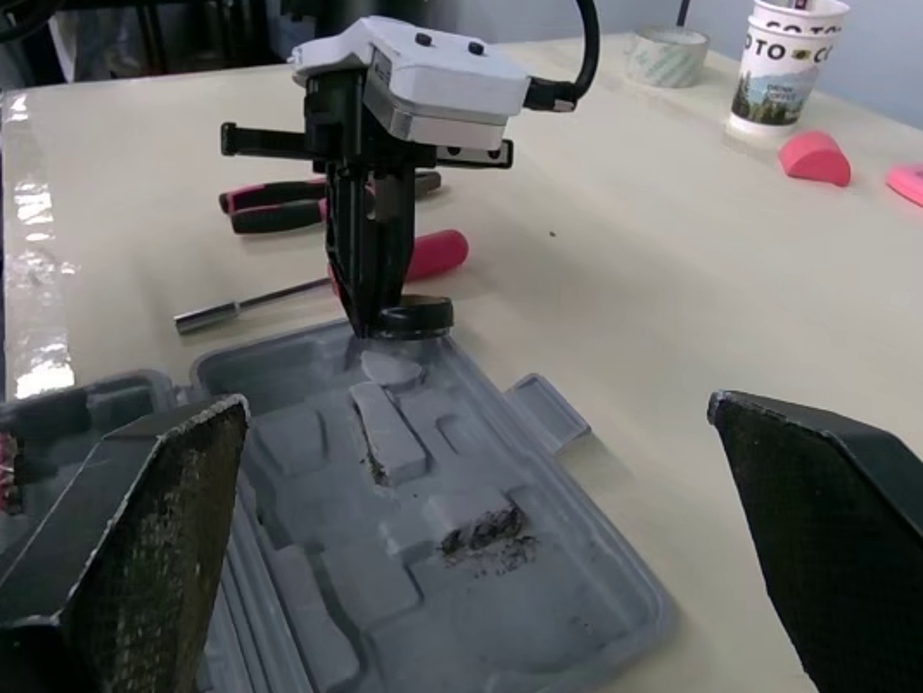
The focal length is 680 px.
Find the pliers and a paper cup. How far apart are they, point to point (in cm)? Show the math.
Pliers: pixel (279, 206), depth ~ 43.9 cm
Paper cup: pixel (782, 63), depth ~ 53.2 cm
Gap in the image plane ~ 40.2 cm
Depth gap = 53.2 - 43.9 = 9.3 cm
Distance = sqrt(gap in the image plane**2 + depth gap**2) = sqrt(40.2**2 + 9.3**2) = 41.3 cm
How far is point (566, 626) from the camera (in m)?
0.226
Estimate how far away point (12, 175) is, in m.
0.515
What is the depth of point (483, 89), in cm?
21.5
